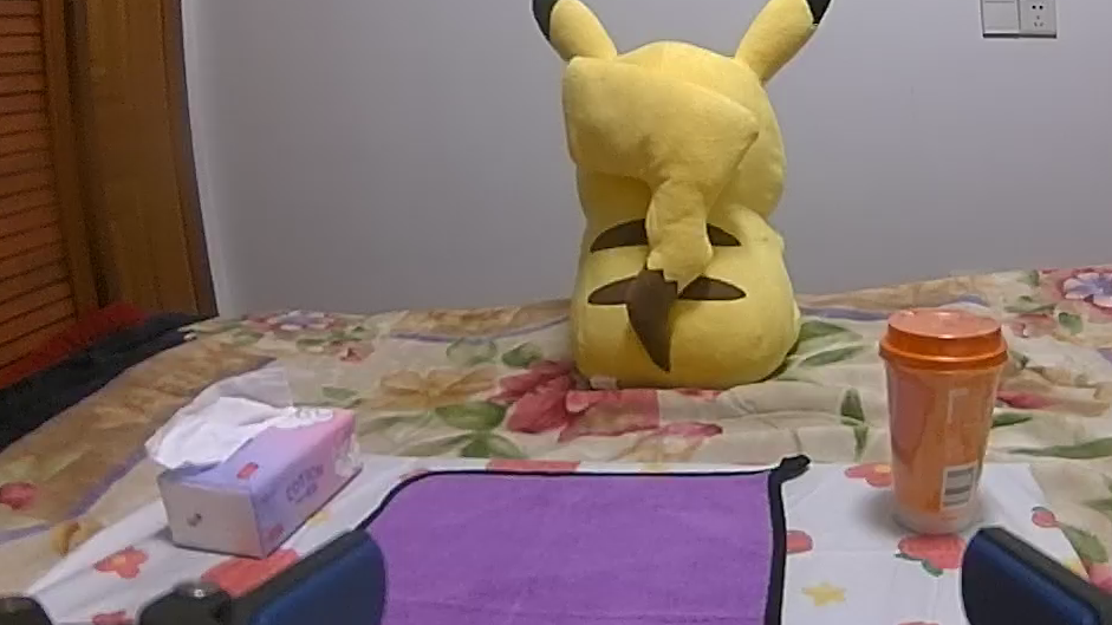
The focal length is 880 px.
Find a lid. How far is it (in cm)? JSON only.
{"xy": [944, 337], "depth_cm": 51.6}
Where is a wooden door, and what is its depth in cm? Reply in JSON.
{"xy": [131, 7], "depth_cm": 169.1}
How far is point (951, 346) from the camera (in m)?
0.516
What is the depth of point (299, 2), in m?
1.866
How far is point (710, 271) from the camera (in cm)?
88.2
